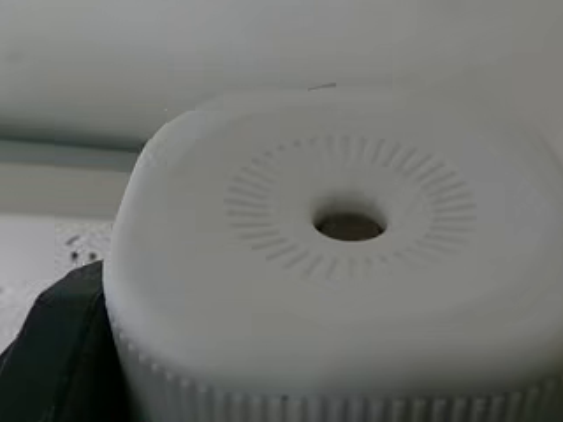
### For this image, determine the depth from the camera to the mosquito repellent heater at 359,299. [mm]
67

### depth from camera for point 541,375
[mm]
64

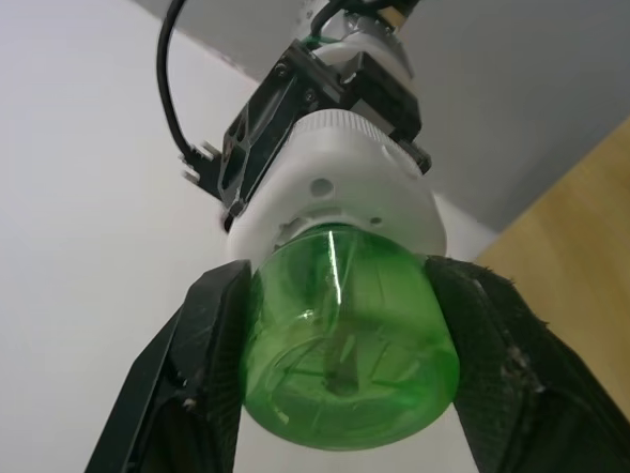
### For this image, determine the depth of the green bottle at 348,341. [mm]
74

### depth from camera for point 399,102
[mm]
161

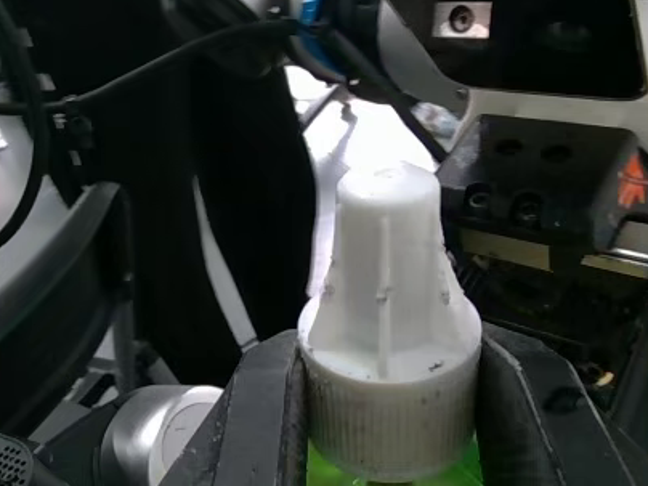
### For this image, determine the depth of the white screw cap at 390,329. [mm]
82

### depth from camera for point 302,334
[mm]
90

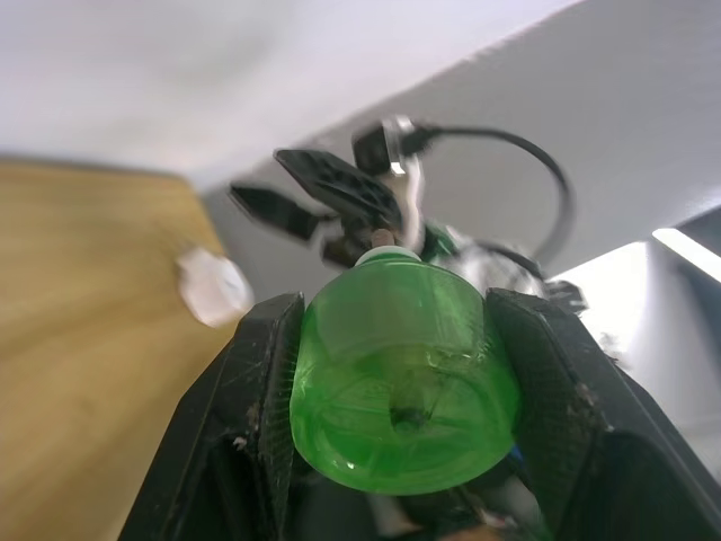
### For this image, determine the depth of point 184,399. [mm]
67

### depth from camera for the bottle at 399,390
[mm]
80

